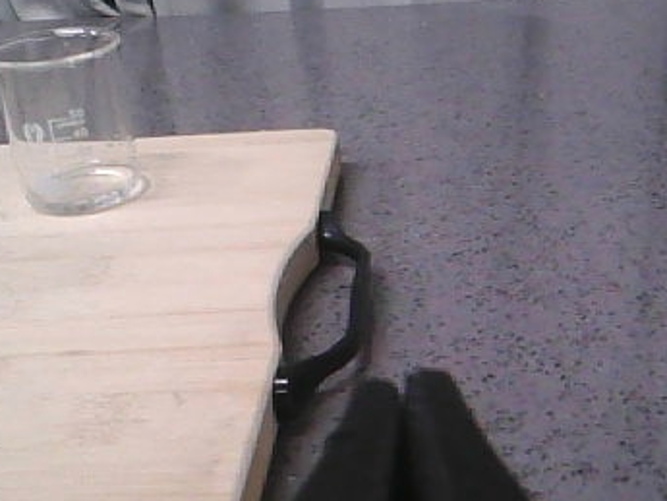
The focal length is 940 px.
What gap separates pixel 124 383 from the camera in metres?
0.261

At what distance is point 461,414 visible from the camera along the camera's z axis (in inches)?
4.05

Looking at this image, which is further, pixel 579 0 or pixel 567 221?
pixel 579 0

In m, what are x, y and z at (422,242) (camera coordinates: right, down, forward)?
(0.034, -0.003, 0.358)

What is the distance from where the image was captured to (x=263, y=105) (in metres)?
0.529

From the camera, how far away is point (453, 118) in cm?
48.0

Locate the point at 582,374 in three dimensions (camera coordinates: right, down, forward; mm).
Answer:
(73, 36, 274)

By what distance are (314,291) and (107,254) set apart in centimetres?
7.2

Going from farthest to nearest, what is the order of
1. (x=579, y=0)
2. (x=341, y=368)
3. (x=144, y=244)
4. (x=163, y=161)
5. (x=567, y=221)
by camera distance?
(x=579, y=0) → (x=163, y=161) → (x=567, y=221) → (x=144, y=244) → (x=341, y=368)

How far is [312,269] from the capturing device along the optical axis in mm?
340

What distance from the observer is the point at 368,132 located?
1.555 ft

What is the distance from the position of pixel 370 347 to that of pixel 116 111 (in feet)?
0.464

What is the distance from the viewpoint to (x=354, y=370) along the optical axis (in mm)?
287

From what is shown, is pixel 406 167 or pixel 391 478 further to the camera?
pixel 406 167

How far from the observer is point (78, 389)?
0.856ft

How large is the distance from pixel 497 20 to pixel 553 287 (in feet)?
1.234

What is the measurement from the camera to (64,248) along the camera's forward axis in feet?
1.128

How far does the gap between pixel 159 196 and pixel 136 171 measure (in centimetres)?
1.6

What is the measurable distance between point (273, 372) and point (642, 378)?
0.105m

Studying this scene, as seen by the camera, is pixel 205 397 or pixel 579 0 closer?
pixel 205 397

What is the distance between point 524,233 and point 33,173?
18.5cm

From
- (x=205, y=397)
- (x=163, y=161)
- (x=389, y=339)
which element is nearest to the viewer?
(x=205, y=397)

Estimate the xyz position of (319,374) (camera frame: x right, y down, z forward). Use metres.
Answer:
(-0.004, 0.034, 0.268)
